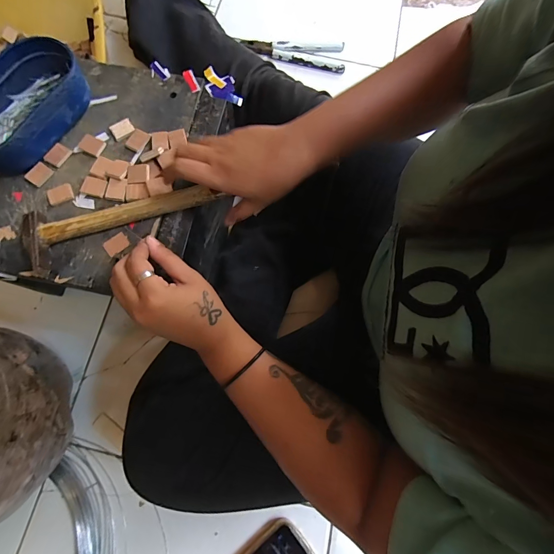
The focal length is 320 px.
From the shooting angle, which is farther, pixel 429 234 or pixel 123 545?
pixel 123 545

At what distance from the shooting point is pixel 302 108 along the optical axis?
1.530ft

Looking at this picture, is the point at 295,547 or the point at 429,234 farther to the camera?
the point at 295,547

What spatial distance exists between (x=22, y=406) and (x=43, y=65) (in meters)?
0.386

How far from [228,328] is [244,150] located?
0.537 ft

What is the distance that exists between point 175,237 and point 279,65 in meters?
0.519

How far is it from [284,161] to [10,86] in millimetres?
338

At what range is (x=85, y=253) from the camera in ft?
1.091

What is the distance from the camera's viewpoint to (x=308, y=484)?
27.3 centimetres

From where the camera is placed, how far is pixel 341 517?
0.863ft

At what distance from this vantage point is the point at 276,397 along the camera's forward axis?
28.9 centimetres

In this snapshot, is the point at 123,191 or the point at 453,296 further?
the point at 123,191

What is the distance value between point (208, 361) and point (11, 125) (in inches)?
13.57

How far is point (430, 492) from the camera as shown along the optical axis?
205mm

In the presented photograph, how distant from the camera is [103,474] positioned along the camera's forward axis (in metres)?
0.461

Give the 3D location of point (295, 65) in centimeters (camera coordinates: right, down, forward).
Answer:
(3.7, -43.6, 65.5)

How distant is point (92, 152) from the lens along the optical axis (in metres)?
0.357

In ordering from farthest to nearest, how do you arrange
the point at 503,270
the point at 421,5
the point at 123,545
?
the point at 421,5 → the point at 123,545 → the point at 503,270

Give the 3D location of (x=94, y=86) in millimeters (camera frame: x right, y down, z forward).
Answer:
(-222, -231, 381)

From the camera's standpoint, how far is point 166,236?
33.9 cm

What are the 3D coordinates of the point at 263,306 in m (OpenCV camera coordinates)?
(-0.019, 0.040, 0.445)

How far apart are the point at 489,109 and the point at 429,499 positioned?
23.5cm

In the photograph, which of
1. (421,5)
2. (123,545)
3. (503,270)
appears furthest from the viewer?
(421,5)
